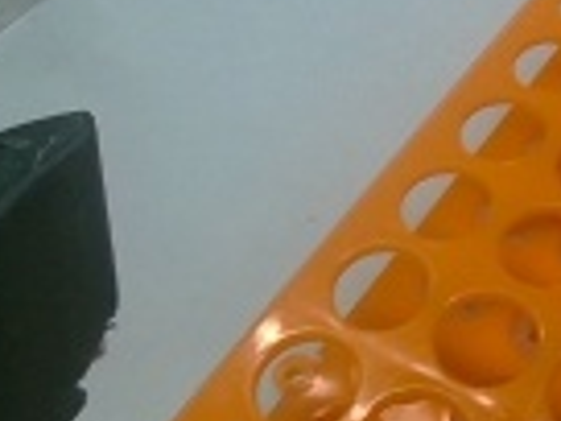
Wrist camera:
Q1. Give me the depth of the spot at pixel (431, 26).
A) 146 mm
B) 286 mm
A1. B)

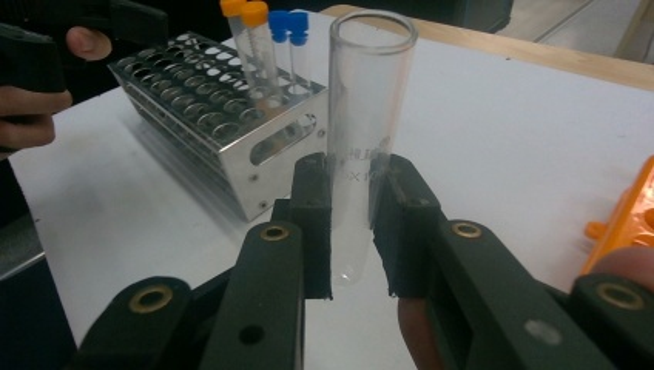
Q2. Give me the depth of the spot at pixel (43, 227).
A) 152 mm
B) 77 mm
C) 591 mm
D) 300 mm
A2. D)

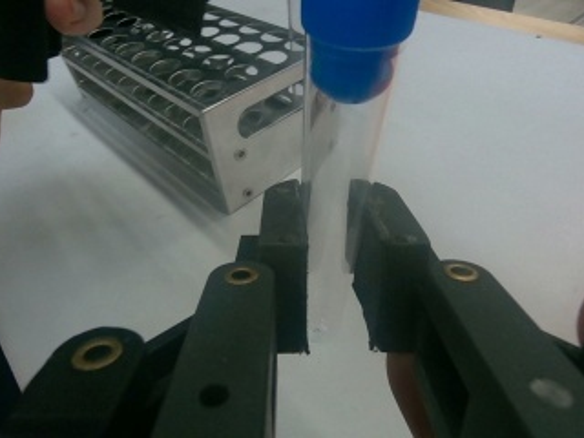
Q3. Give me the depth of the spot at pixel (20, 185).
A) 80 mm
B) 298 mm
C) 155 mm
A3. B)

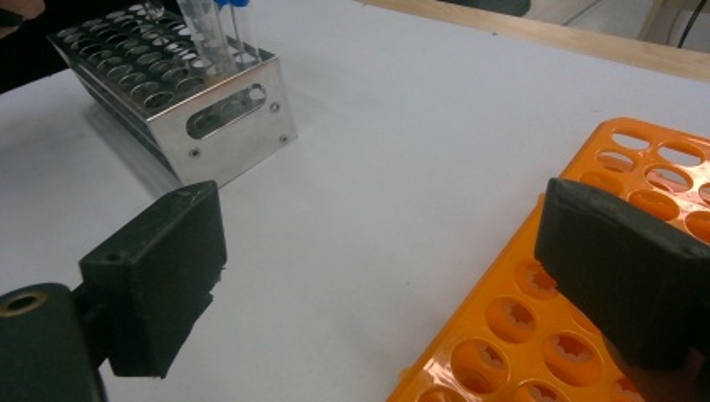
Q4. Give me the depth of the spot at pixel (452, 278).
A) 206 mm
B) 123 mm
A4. A)

